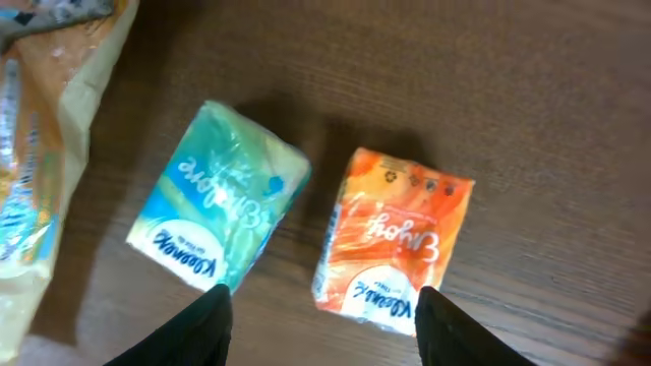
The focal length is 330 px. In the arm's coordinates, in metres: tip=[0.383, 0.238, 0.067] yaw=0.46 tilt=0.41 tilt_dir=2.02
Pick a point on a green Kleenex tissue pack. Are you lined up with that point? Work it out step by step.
Green Kleenex tissue pack: at (218, 217)
Going straight down, the gripper lands at: (322, 258)
Error right in the picture ≈ -0.044 m
Error up in the picture ≈ 0.019 m
Picture right, in the arm's axes = (cos(yaw), sin(yaw)) = (cos(0.46), sin(0.46)) = (0.896, 0.444)
Picture up, in the arm's axes = (-sin(yaw), cos(yaw)) = (-0.444, 0.896)
Move = error right × picture right + error up × picture up = -0.044 × (0.896, 0.444) + 0.019 × (-0.444, 0.896) = (-0.048, -0.003) m
Goal = tip + move = (0.383, 0.238) + (-0.048, -0.003) = (0.335, 0.235) m
Distance to move = √((-0.048)² + (-0.003)²) = 0.048 m
Lined up (within 0.02 m)? 0.048 ≥ 0.02, so no
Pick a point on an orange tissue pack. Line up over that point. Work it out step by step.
Orange tissue pack: at (392, 239)
Going straight down, the gripper lands at: (322, 258)
Error right in the picture ≈ 0.030 m
Error up in the picture ≈ 0.010 m
Picture right, in the arm's axes = (cos(yaw), sin(yaw)) = (cos(0.46), sin(0.46)) = (0.896, 0.444)
Picture up, in the arm's axes = (-sin(yaw), cos(yaw)) = (-0.444, 0.896)
Move = error right × picture right + error up × picture up = 0.030 × (0.896, 0.444) + 0.010 × (-0.444, 0.896) = (0.022, 0.022) m
Goal = tip + move = (0.383, 0.238) + (0.022, 0.022) = (0.405, 0.260) m
Distance to move = √(0.022² + 0.022²) = 0.031 m
Lined up before the move (within 0.02 m)? 0.031 ≥ 0.02, so no
